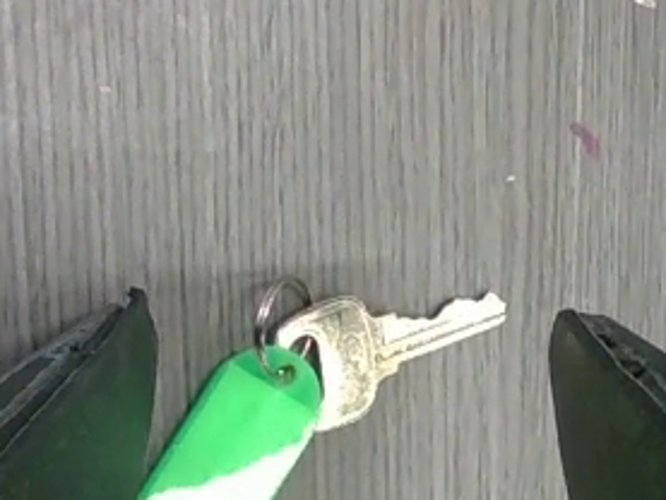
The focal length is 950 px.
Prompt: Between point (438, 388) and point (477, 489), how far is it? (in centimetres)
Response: around 2.5 cm

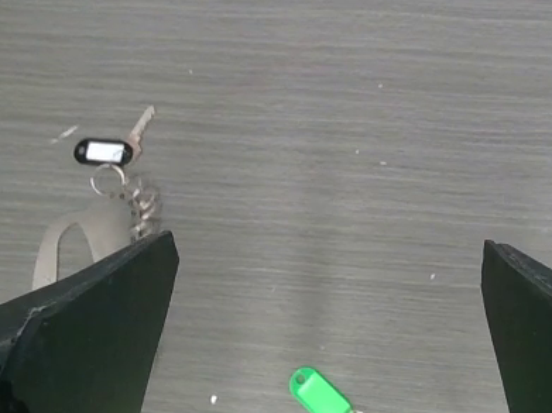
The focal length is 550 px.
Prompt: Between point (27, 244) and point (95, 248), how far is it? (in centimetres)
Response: around 5.6 cm

